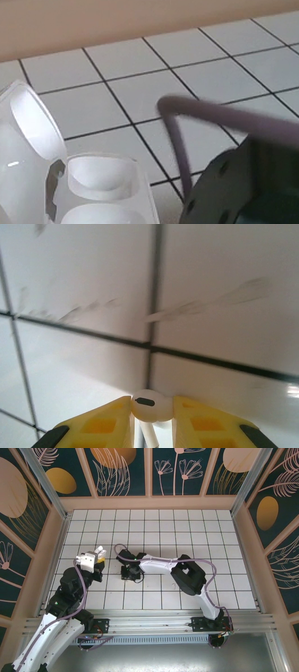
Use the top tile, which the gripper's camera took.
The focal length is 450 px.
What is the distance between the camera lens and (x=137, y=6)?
2.322 ft

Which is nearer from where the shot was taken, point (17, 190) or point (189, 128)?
point (17, 190)

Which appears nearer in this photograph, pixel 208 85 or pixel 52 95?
pixel 52 95

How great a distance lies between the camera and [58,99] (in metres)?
0.58

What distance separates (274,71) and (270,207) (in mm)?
542

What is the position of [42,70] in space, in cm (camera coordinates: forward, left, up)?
(63.5, 15.4, 6.0)

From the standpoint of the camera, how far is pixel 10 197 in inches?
2.57

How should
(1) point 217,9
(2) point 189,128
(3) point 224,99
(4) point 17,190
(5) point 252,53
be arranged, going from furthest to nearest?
1. (1) point 217,9
2. (5) point 252,53
3. (3) point 224,99
4. (2) point 189,128
5. (4) point 17,190

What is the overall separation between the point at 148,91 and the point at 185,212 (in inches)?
16.11

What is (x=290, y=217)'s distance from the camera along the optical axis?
0.15 m

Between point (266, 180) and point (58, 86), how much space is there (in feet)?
1.58

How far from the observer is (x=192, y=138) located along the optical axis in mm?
540

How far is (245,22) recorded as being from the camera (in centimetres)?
79.2

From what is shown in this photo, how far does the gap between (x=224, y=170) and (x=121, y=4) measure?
54.2cm

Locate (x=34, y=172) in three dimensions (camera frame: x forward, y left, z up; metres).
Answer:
(0.081, 0.021, -0.011)

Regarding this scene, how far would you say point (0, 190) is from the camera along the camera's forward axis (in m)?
0.06

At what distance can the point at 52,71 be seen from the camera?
634mm

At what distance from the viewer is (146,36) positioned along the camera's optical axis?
0.74 metres

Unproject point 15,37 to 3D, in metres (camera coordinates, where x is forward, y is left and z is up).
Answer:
(0.642, 0.197, 0.109)

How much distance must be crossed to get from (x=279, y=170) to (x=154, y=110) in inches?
16.66

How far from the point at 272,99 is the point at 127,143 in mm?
211

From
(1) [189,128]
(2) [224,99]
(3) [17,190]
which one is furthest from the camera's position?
(2) [224,99]

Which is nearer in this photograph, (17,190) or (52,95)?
(17,190)
